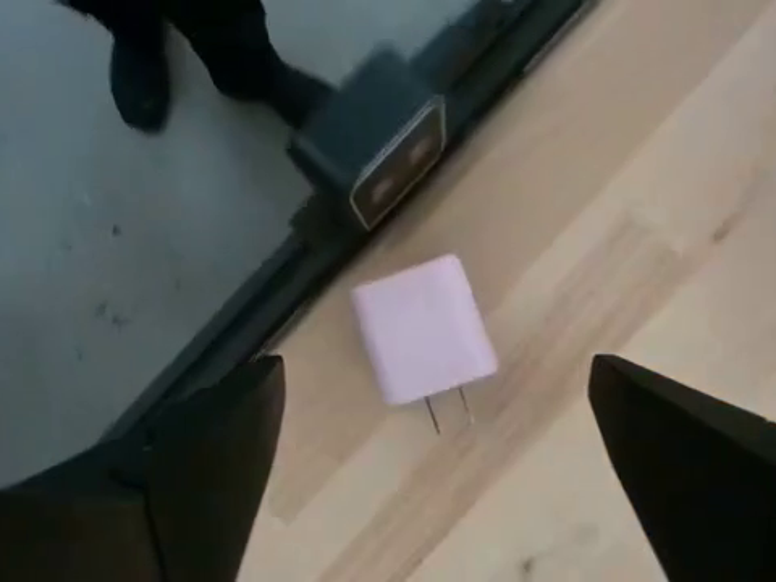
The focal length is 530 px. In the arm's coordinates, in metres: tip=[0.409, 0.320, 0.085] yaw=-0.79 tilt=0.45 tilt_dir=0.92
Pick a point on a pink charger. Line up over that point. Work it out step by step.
Pink charger: at (422, 328)
Going straight down, the gripper lands at: (441, 359)
Offset right in the picture: about -0.006 m
Offset up in the picture: about 0.011 m
Picture right, in the arm's axes = (cos(yaw), sin(yaw)) = (cos(-0.79), sin(-0.79)) = (0.704, -0.710)
Picture up, in the arm's axes = (-sin(yaw), cos(yaw)) = (0.710, 0.704)
Move = offset right * picture right + offset up * picture up = -0.006 * (0.704, -0.710) + 0.011 * (0.710, 0.704) = (0.004, 0.012) m
Target = tip + move = (0.409, 0.320) + (0.004, 0.012) = (0.413, 0.332) m
Distance to move = sqrt(0.004^2 + 0.012^2) = 0.013 m
Already lined up (within 0.02 m)? 0.013 < 0.02, so yes
